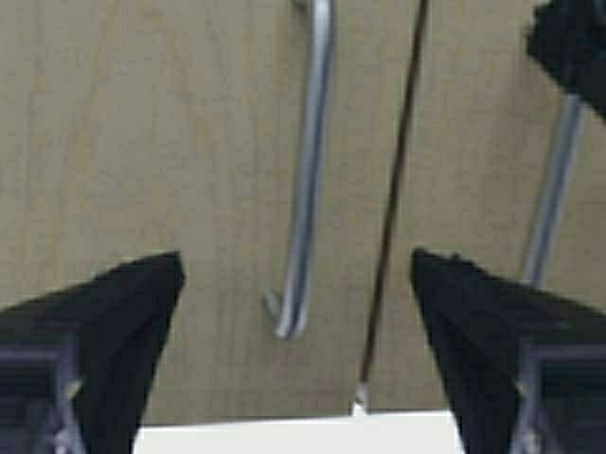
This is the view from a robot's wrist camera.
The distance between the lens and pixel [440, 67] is 19 centimetres.
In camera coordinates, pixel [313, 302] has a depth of 20 centimetres.
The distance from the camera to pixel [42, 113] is 18 centimetres.
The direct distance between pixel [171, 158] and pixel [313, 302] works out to 6 centimetres.
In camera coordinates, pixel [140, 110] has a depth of 18 centimetres.
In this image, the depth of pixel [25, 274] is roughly 19 centimetres.
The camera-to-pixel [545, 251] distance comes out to 21 centimetres.
